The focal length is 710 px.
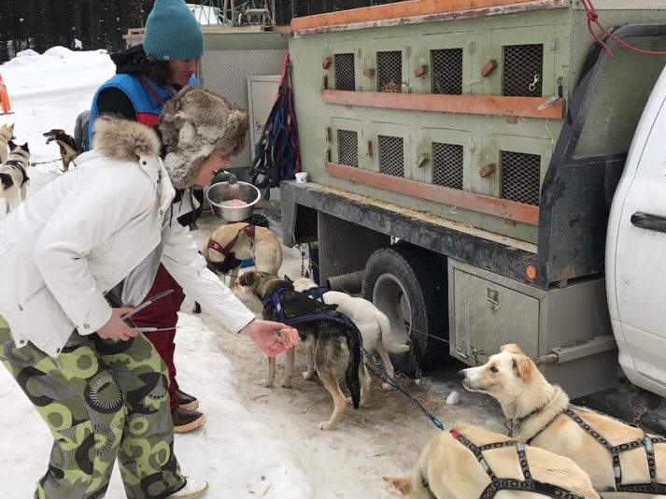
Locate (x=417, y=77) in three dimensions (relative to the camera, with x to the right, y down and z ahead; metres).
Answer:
(0.49, -1.00, 4.09)

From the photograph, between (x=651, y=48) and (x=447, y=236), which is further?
(x=447, y=236)

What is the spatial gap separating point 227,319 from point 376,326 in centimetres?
175

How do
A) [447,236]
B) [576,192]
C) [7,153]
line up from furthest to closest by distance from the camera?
[7,153] → [447,236] → [576,192]

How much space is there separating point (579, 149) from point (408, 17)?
149 centimetres

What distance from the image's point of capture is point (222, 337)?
5.66 metres

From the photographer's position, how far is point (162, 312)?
361 cm

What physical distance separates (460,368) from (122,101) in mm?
2857

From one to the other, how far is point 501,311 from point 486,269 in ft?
0.77

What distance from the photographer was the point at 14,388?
14.6 feet

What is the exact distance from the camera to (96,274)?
2422mm

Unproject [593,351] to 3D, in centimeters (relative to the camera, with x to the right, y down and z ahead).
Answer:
(123, 48, 329)

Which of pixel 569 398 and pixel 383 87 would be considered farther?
pixel 383 87

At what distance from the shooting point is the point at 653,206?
286cm

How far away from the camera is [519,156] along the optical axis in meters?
3.46

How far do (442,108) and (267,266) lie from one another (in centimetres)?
271

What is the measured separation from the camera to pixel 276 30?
32.1 ft

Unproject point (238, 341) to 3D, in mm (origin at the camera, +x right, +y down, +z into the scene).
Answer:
(-739, 723, 5603)

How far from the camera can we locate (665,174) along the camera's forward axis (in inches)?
113

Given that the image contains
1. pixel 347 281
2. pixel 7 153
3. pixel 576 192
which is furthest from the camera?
pixel 7 153

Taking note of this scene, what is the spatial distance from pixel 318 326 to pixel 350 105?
157 cm

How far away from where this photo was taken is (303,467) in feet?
12.2

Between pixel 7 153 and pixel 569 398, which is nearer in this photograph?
pixel 569 398
